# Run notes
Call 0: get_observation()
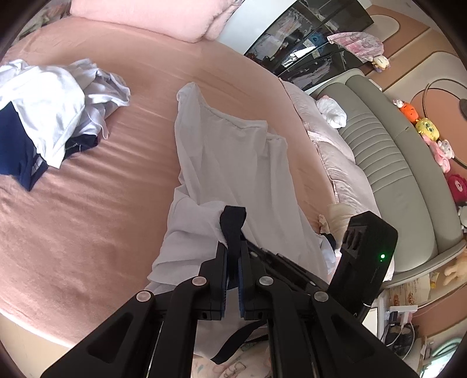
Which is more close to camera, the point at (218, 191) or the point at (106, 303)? point at (106, 303)
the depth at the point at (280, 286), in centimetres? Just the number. 7.5
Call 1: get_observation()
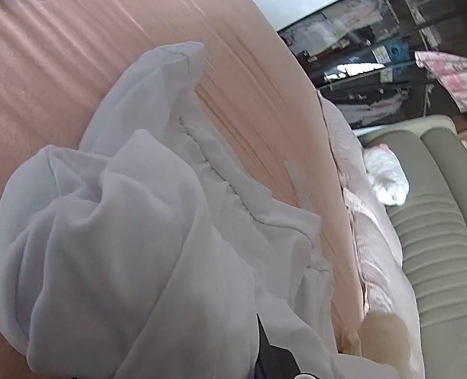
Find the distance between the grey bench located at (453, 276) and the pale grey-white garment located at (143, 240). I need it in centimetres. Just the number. 114.7
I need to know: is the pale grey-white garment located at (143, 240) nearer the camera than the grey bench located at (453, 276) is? Yes
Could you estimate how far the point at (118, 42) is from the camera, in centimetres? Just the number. 23.0
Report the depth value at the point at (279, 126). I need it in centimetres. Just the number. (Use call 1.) 52.0
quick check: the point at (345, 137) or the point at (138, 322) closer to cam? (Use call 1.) point at (138, 322)
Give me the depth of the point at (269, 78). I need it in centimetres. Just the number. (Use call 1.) 62.9
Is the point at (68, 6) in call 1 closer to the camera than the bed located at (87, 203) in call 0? No
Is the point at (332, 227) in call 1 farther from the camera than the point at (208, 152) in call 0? Yes
